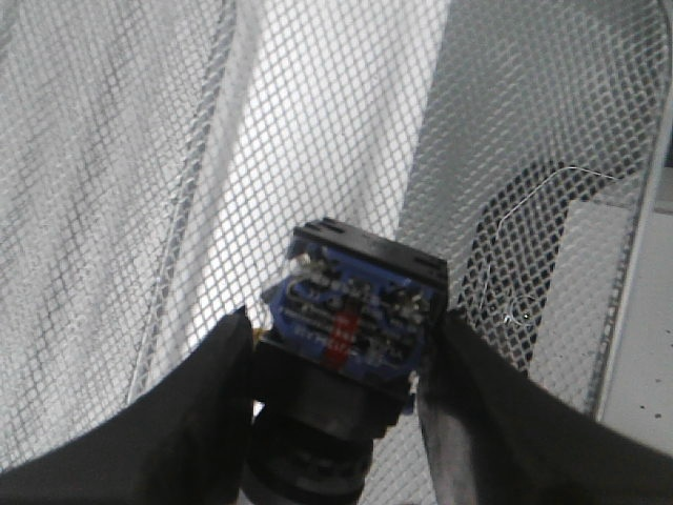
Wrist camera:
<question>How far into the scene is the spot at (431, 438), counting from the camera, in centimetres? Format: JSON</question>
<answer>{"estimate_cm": 10.8}</answer>
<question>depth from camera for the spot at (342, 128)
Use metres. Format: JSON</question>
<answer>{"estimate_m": 0.258}</answer>
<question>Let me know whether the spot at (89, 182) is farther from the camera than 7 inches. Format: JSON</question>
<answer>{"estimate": true}</answer>
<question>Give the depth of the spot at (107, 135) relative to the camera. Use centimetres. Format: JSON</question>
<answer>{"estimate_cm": 24.7}</answer>
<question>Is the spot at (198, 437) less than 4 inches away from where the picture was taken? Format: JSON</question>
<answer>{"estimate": true}</answer>
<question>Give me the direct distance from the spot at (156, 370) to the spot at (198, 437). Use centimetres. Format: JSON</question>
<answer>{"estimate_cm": 18.5}</answer>
